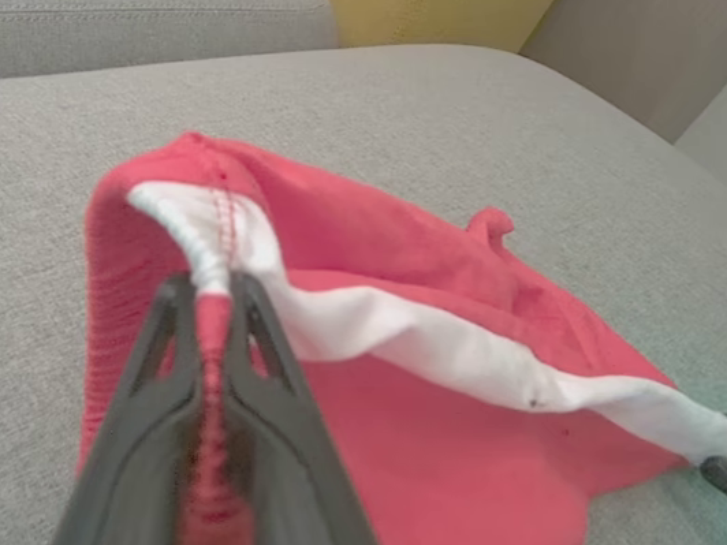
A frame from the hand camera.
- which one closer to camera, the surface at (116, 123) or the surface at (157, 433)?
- the surface at (157, 433)
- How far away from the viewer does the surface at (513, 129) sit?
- 501 mm
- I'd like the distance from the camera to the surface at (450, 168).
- 410 mm
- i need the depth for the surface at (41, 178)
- 263 mm
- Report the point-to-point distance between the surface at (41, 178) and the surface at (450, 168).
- 237 mm
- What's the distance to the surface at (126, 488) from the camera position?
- 64 mm
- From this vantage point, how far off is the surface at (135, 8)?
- 505 mm
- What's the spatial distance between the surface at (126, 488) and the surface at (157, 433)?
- 8 mm
